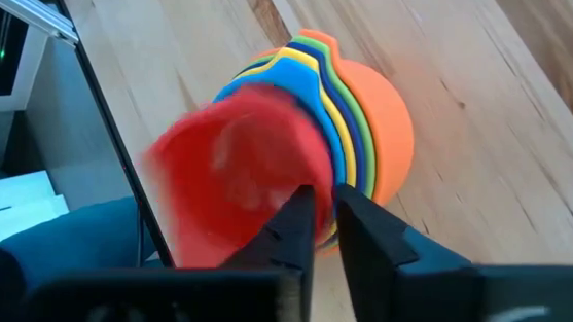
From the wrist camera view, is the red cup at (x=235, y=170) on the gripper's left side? yes
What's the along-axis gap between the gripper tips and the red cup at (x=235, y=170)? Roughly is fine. about 2 cm
